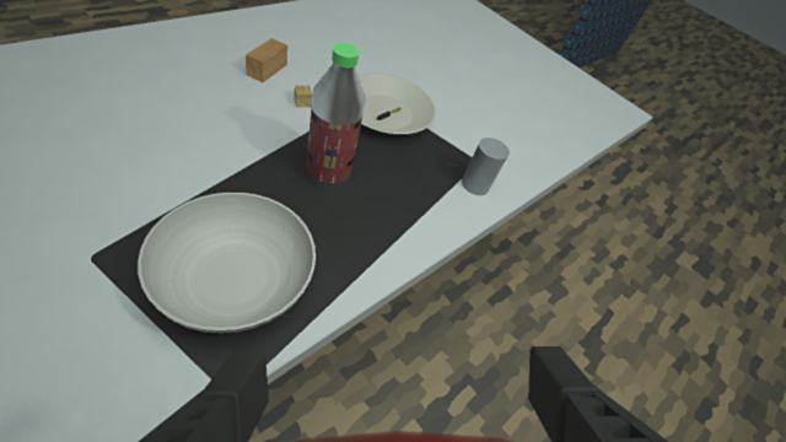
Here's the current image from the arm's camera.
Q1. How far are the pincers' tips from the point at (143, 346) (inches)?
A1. About 16.0 inches.

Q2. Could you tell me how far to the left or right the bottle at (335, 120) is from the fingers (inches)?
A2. Roughly 2.8 inches left for the bottle at (335, 120).

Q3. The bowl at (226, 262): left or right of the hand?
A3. Left, no doubt.

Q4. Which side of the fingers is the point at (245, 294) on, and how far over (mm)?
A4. Close to 167 millimetres left.

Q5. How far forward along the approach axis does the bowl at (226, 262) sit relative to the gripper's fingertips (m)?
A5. 0.380 metres from the fingertips.

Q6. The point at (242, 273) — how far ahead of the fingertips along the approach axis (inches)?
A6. I'd say 14.7 inches.

